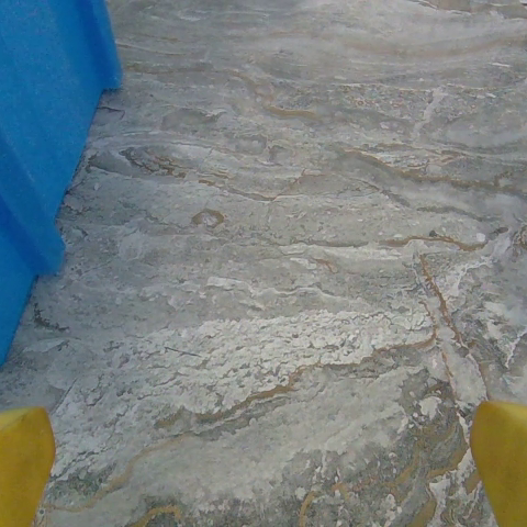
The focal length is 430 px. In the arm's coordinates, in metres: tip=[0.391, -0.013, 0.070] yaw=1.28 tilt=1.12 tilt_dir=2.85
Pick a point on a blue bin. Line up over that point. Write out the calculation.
Blue bin: at (7, 76)
Where the gripper would land: (264, 481)
Error right in the image ~ -0.088 m
Error up in the image ~ 0.115 m
Image right, in the arm's axes = (cos(yaw), sin(yaw)) = (cos(1.28), sin(1.28)) = (0.287, 0.958)
Image up, in the arm's axes = (-sin(yaw), cos(yaw)) = (-0.958, 0.287)
Move = error right * image right + error up * image up = -0.088 * (0.287, 0.958) + 0.115 * (-0.958, 0.287) = (-0.135, -0.051) m
Target = tip + move = (0.391, -0.013) + (-0.135, -0.051) = (0.256, -0.064) m
Distance to move = sqrt((-0.135)**2 + (-0.051)**2) = 0.144 m
Lined up to begin with (within 0.02 m)? 0.144 >= 0.02, so no
